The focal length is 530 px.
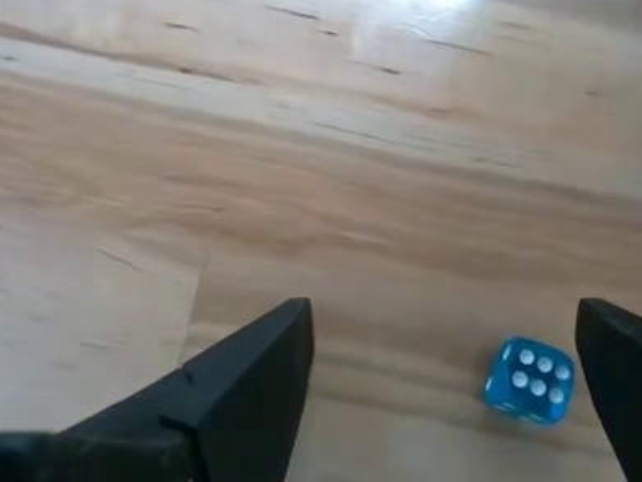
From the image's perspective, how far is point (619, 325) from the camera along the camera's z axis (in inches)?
3.25

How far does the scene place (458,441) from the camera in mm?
105

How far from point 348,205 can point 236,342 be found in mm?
48

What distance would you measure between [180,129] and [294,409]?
70 mm

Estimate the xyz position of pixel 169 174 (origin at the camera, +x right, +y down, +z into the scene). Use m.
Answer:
(-0.033, -0.015, 0.124)

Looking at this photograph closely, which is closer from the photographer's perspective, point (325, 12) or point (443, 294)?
point (443, 294)

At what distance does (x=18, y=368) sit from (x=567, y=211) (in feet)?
0.402

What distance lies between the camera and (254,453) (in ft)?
0.253

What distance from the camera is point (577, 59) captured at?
0.453 ft

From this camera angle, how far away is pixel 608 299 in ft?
0.379

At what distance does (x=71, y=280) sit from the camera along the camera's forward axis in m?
0.116

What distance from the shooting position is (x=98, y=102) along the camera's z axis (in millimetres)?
129

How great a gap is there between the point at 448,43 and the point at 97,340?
111 millimetres

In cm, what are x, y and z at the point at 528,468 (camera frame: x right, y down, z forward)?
(4.3, 4.7, 10.4)

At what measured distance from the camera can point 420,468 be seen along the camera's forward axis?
0.341ft
